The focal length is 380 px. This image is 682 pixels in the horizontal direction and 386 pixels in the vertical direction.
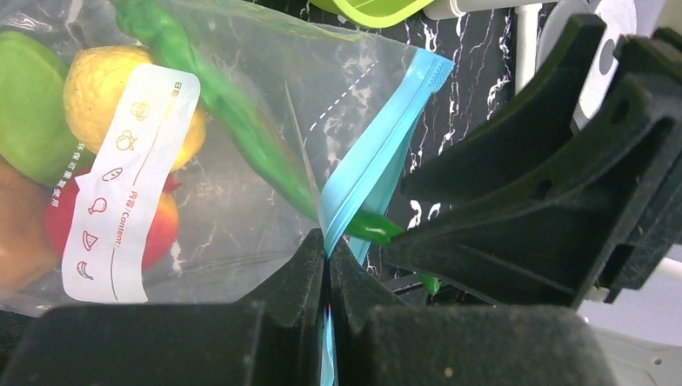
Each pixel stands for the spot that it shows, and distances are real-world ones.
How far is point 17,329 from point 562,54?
39.0 centimetres

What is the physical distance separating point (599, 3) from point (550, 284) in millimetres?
582

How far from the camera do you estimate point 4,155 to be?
0.215 metres

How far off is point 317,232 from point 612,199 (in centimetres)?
9.7

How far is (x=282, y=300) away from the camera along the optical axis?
0.079 meters

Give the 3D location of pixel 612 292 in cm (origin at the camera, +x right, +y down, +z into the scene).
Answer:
(10.9, 4.0, 15.2)

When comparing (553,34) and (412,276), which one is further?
(553,34)

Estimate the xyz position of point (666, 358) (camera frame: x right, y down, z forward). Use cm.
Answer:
(36.9, 18.8, 43.1)

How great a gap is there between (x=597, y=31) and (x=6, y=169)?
0.316 meters

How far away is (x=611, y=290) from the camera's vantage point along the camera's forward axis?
15.1 centimetres

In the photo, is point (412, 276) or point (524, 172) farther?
point (412, 276)

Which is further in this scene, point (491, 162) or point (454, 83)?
point (454, 83)

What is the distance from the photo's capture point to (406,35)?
0.429 metres

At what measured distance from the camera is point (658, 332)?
0.679 metres

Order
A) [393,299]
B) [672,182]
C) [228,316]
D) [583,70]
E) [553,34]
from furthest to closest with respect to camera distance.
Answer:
[553,34] → [583,70] → [672,182] → [393,299] → [228,316]

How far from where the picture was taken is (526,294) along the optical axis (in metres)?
0.159

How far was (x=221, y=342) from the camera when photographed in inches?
1.22

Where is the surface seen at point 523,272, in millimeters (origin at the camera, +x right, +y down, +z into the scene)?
(75, 33, 156)

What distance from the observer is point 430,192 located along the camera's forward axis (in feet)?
0.711

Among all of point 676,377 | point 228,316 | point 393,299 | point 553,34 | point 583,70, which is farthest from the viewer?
point 553,34

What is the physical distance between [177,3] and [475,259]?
266 mm

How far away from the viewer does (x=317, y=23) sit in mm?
356
